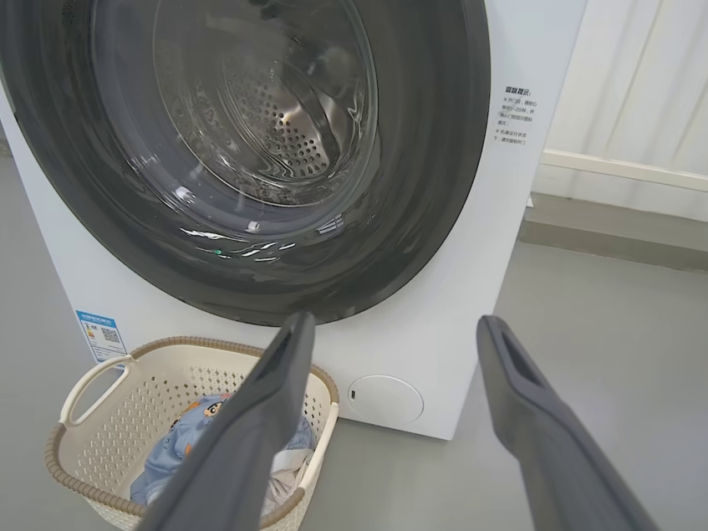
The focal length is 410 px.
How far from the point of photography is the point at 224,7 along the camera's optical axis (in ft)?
1.278

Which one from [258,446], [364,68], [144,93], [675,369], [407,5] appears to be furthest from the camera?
[675,369]

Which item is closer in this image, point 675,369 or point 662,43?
point 675,369

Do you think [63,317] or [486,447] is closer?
[486,447]

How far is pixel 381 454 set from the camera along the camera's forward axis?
577 mm

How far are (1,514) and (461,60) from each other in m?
0.682

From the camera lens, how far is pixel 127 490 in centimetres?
49.3

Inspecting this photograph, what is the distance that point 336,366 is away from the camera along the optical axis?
54.1 centimetres

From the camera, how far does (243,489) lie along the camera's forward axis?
0.065 m

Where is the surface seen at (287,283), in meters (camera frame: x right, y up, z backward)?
(-0.069, -0.018, -0.443)

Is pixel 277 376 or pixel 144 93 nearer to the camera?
pixel 277 376

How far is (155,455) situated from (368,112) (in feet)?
1.484

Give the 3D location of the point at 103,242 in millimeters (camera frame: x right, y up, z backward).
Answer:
(-279, 26, -478)

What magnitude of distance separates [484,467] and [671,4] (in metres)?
1.133

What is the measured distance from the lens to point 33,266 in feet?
2.980

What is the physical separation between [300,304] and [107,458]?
0.293 meters

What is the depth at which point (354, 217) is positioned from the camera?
41.4 cm

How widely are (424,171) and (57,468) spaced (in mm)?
436

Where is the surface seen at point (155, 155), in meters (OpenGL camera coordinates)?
(-0.217, 0.120, -0.465)

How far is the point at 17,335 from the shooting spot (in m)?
0.734

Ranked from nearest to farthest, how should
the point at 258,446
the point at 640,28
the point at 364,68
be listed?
1. the point at 258,446
2. the point at 364,68
3. the point at 640,28

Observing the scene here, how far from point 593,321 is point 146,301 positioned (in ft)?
2.738

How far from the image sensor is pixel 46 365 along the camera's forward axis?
0.684 metres
